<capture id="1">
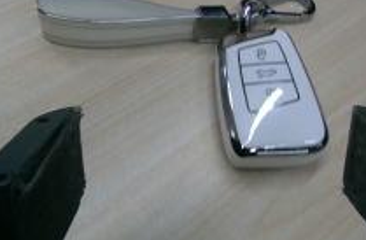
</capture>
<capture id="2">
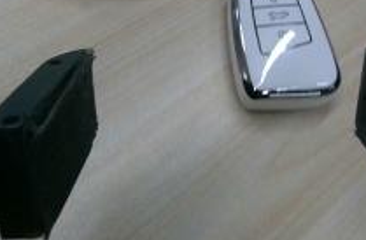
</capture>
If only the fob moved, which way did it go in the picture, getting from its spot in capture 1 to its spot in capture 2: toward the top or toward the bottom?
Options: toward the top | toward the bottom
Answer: toward the top
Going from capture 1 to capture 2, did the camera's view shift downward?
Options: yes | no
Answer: yes
